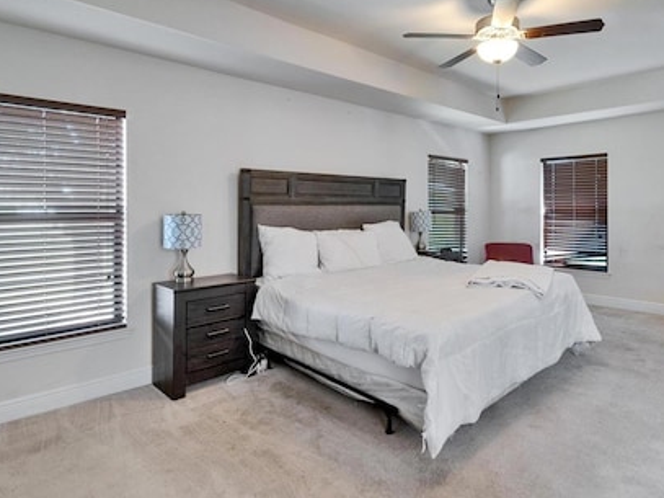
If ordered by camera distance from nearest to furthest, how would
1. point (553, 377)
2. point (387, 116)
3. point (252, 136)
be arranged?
point (553, 377), point (252, 136), point (387, 116)

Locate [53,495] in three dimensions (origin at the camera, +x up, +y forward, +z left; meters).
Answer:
(-1.15, 2.42, 1.28)

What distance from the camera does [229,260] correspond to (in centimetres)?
423

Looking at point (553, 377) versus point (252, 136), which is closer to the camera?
point (553, 377)

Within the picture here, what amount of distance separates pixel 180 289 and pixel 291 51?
204cm

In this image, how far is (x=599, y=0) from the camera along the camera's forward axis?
284 centimetres

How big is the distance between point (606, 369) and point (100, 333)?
3911 mm

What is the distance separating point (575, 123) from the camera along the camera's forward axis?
5.53 meters

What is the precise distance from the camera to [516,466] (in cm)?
229

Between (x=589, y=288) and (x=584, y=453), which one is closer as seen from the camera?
(x=584, y=453)

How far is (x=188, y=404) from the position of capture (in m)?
3.37

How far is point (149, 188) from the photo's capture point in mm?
3722

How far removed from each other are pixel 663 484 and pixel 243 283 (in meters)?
3.02

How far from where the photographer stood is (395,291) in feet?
10.8

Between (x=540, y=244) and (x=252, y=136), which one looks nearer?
(x=252, y=136)

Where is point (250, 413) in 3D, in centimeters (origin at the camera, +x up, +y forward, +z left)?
(-107, 312, 50)

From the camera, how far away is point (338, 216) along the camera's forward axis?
15.8 feet

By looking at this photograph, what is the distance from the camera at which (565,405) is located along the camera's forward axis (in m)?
2.89

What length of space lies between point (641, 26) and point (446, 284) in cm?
267

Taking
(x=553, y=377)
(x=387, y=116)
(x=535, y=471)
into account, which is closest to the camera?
(x=535, y=471)

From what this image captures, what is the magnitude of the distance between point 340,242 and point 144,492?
2.53m

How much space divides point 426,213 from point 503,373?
313cm

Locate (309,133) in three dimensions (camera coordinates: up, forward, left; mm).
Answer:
(1217, 4661, 209)
